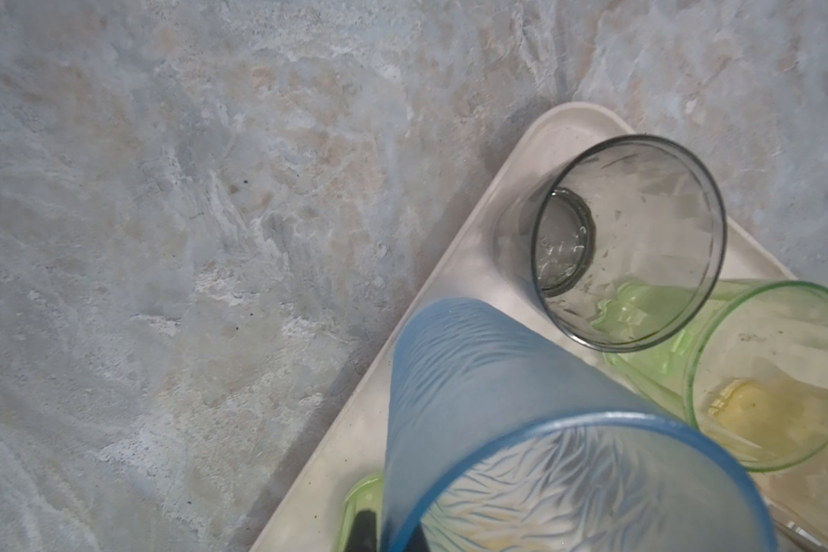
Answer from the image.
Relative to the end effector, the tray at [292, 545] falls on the left.
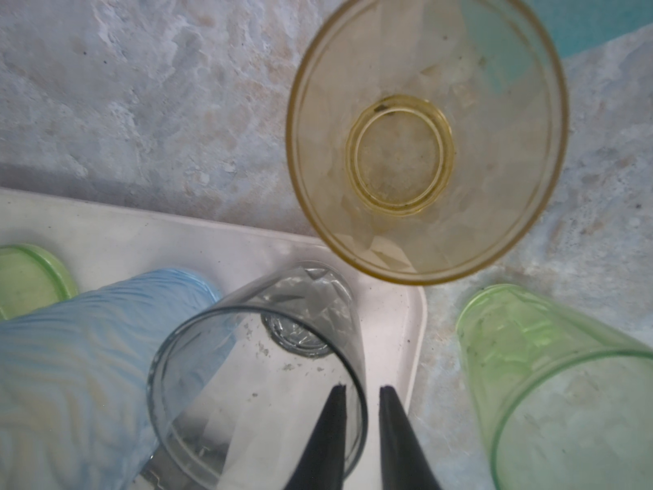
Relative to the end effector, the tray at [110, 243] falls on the left.
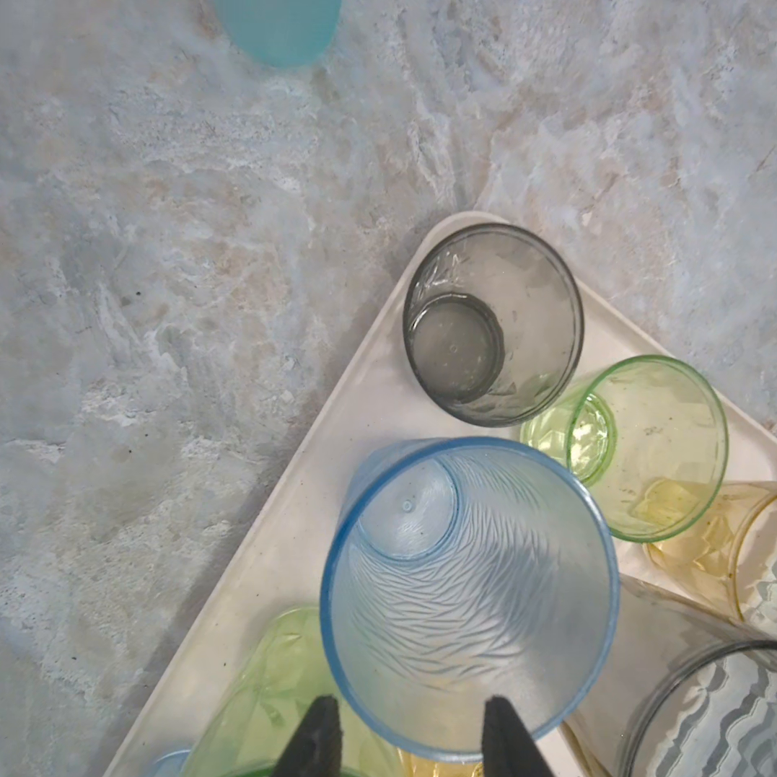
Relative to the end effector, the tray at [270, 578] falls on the left.
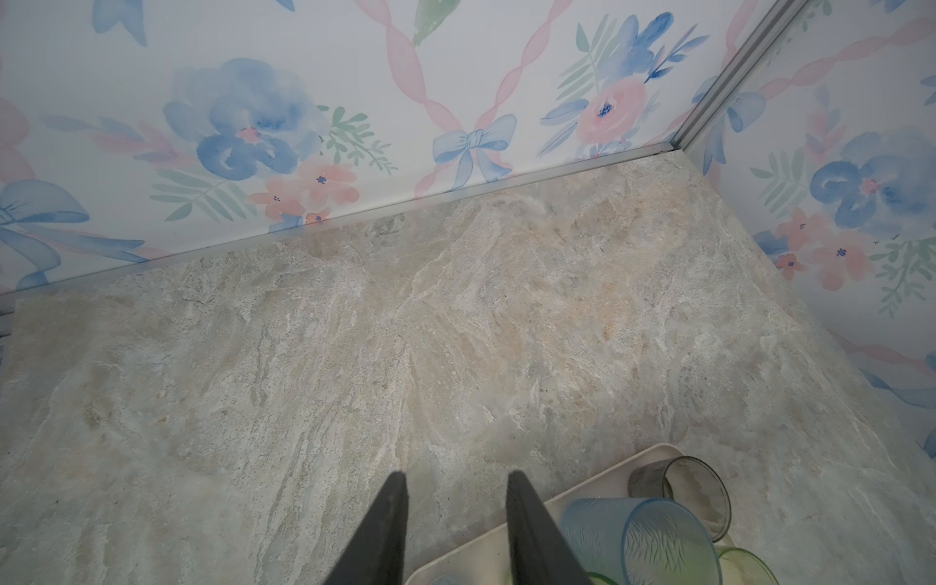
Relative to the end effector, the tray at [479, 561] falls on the right.
